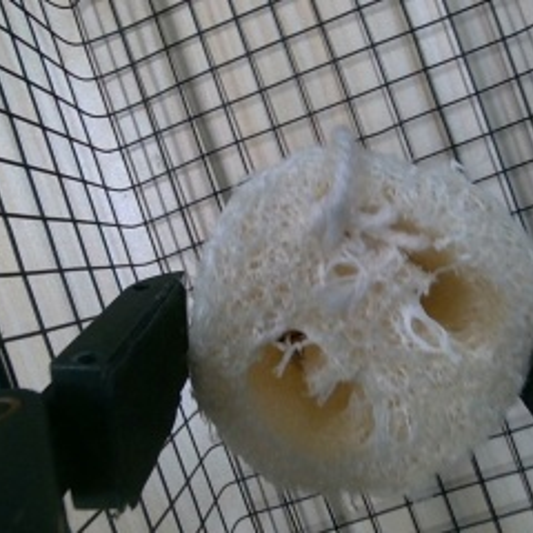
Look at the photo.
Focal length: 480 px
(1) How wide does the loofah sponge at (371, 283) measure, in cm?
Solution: My estimate is 5 cm.
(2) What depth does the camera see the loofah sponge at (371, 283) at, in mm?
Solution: About 67 mm.
